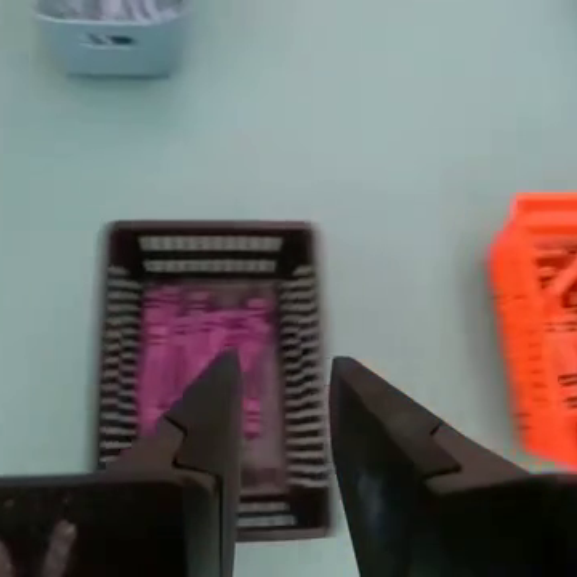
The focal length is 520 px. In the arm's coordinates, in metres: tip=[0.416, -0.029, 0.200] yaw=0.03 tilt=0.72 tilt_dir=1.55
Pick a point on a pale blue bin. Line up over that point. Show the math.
Pale blue bin: at (100, 47)
Where the gripper would land: (242, 447)
Gap right in the image: about -0.093 m
Gap up in the image: about 0.239 m
Image right, in the arm's axes = (cos(yaw), sin(yaw)) = (cos(0.03), sin(0.03)) = (1.000, 0.030)
Image up, in the arm's axes = (-sin(yaw), cos(yaw)) = (-0.030, 1.000)
Move = gap right * image right + gap up * image up = -0.093 * (1.000, 0.030) + 0.239 * (-0.030, 1.000) = (-0.100, 0.236) m
Goal = tip + move = (0.416, -0.029) + (-0.100, 0.236) = (0.316, 0.207) m
Length of the move = sqrt((-0.100)^2 + 0.236^2) = 0.256 m
Lined up already (within 0.02 m)? 0.256 >= 0.02, so no
